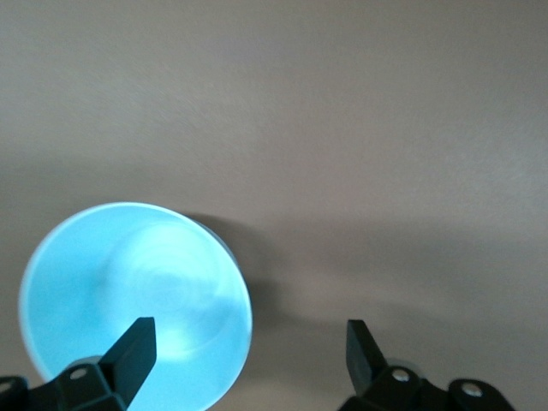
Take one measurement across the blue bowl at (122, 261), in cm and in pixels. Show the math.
Physical size: about 12.0 cm
Edges: (27, 265), (249, 346)
Apparent size = sqrt((249 - 27)^2 + (346 - 265)^2) = 236 px
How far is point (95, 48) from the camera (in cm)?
20.0
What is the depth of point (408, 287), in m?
0.21
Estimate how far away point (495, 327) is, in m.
0.21
